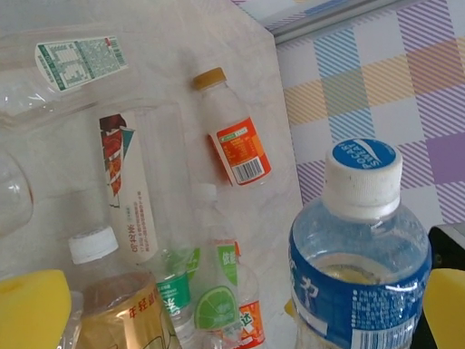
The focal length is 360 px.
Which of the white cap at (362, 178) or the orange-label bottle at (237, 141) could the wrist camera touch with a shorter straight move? the white cap
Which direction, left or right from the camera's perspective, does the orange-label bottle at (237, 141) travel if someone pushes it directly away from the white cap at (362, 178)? left
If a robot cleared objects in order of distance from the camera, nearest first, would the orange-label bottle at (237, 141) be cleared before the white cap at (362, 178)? no
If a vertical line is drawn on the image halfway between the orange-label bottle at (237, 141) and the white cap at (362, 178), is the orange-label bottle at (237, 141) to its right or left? left
